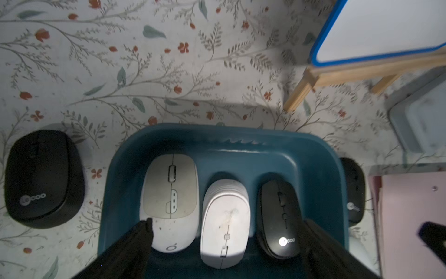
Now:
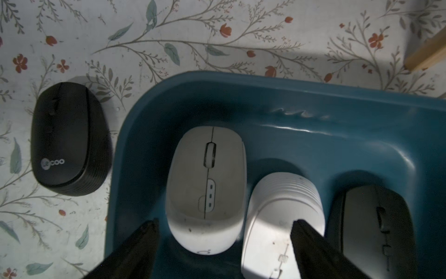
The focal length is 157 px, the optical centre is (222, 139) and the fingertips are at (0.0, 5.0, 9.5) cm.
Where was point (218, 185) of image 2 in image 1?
[179, 192]
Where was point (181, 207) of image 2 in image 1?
[152, 212]
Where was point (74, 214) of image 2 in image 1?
[42, 248]
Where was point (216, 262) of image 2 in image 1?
[181, 256]
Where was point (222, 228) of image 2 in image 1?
[184, 223]
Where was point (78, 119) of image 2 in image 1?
[59, 159]
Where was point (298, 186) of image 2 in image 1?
[232, 186]
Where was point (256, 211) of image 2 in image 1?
[207, 207]
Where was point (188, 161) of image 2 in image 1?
[156, 179]
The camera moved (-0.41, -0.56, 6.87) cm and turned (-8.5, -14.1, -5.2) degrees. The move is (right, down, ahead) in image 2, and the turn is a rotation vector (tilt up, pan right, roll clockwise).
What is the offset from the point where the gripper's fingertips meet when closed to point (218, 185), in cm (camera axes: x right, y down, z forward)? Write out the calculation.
Match in image 1: (179, 192)
Lens distortion: small, but non-square pixels can throw off triangulation
Depth by eye ≈ 11.5 cm
Right of the camera ≈ -0.3 cm
Down from the camera ≈ 3.2 cm
Offset = (right, down, depth) − fingertips = (-0.3, 3.2, 11.5) − (0.0, 5.0, 9.5) = (-0.3, -1.8, 2.0) cm
Would closing now pinch that exact spot? no
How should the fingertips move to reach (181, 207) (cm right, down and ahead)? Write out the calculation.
Match in image 1: (152, 212)
Lens distortion: small, but non-square pixels can throw off triangulation
Depth by eye ≈ 11.2 cm
Right of the camera ≈ -3.0 cm
Down from the camera ≈ 4.6 cm
Offset = (right, down, depth) − fingertips = (-3.0, 4.6, 11.2) − (0.0, 5.0, 9.5) = (-3.0, -0.4, 1.7) cm
Would closing now pinch that exact spot? no
